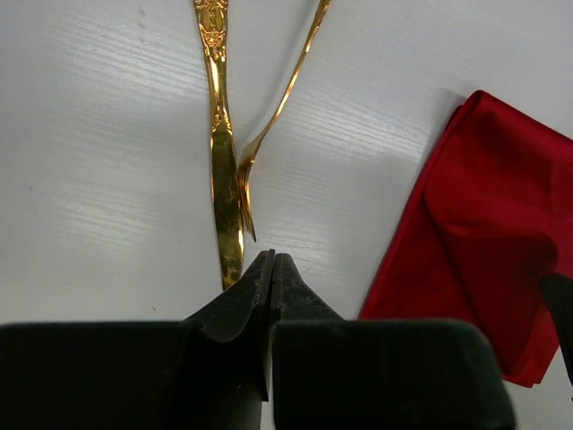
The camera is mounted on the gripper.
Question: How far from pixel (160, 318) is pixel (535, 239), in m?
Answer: The distance is about 0.317 m.

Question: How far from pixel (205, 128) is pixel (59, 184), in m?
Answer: The distance is about 0.097 m.

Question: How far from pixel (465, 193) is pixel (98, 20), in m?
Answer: The distance is about 0.286 m.

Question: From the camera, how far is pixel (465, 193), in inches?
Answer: I'd estimate 11.4 in.

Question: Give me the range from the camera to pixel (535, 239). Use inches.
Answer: It's about 11.9 in away.

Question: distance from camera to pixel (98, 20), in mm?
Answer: Roughly 197 mm.

